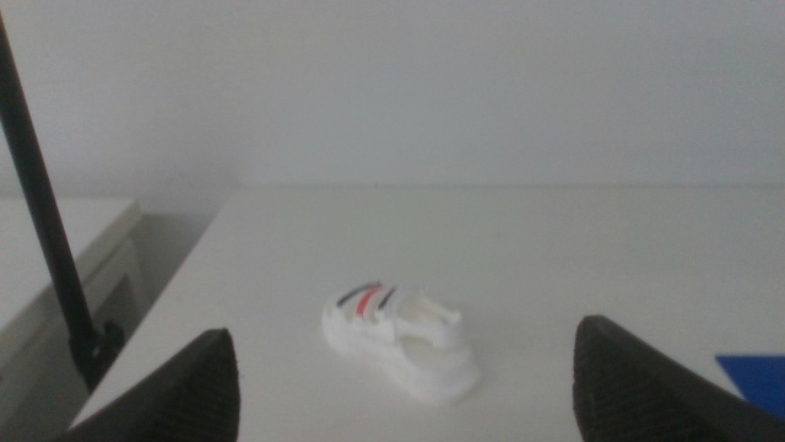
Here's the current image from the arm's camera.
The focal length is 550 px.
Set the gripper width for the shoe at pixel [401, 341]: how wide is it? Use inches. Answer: About 2.2in.
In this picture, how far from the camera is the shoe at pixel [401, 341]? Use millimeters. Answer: About 361mm from the camera.
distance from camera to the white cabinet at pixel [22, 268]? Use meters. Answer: It's roughly 0.508m from the lens.
